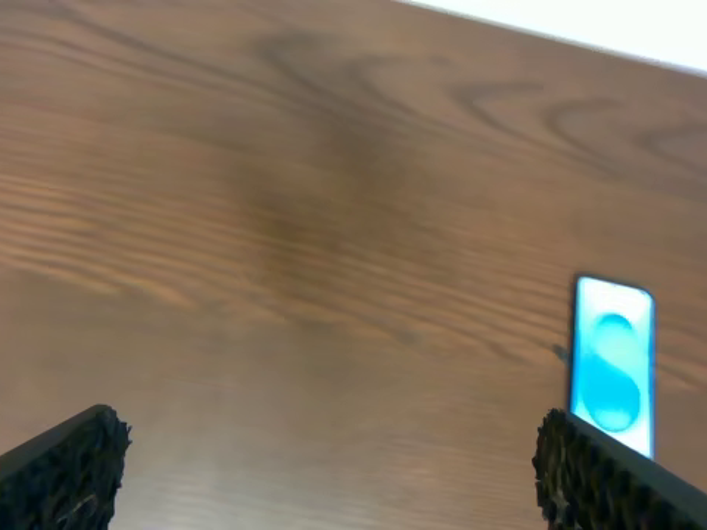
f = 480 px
> What forward advance puts the fingertips level with the phone at column 614, row 306? (in centimetres) Reply in plain English.
29.2cm forward.
> The phone at column 614, row 306, left of the hand or right of it? Reply in plain English.
Right!
